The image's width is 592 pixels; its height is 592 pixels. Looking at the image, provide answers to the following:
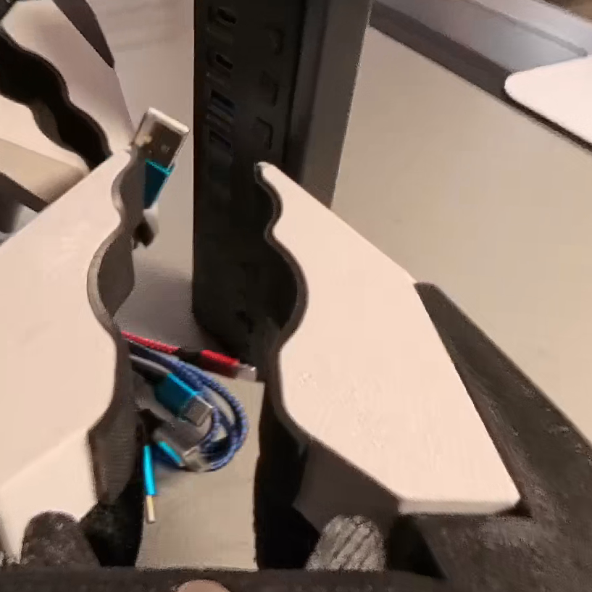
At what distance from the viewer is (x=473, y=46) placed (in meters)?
0.49

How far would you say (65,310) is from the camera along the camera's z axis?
8.5 cm

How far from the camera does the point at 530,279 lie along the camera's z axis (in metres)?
0.30

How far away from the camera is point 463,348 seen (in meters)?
0.09

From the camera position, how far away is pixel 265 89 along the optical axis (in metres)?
0.15

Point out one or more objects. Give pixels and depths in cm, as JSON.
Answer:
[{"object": "hub", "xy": [283, 107], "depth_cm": 15.0}, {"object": "plug", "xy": [159, 145], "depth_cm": 14.2}]

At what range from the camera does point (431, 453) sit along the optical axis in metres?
0.08

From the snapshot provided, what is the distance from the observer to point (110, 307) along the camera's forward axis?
0.10 meters
